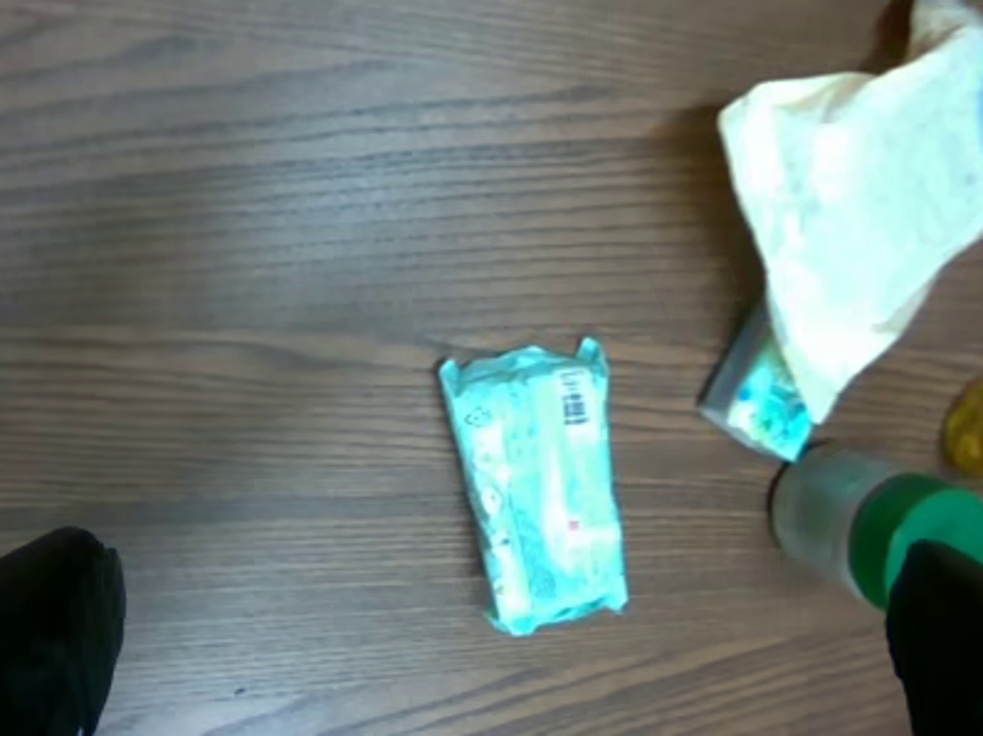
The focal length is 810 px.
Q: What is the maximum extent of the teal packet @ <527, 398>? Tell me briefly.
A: Measured along its longest side, the teal packet @ <527, 398> is about 0.124 m.
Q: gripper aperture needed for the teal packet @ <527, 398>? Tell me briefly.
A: To fit around the teal packet @ <527, 398>, the fingers should spread 0.067 m.
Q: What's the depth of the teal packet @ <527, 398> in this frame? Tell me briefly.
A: Measured from the camera, the teal packet @ <527, 398> is 0.356 m away.
